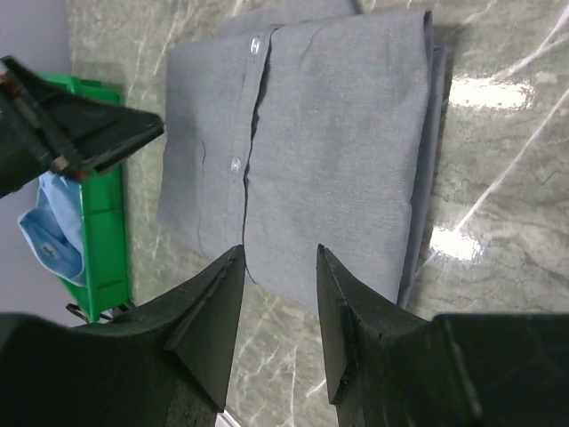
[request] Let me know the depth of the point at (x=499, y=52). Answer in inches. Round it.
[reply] Roughly 7 in
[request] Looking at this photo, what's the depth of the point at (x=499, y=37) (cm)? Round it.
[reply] Roughly 18 cm
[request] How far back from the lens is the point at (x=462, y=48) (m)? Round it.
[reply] Roughly 0.19 m
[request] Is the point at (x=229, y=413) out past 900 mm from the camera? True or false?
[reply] False
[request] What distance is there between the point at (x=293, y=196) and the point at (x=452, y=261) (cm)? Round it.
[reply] Roughly 11 cm
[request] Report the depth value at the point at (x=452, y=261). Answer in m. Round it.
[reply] Roughly 0.21 m
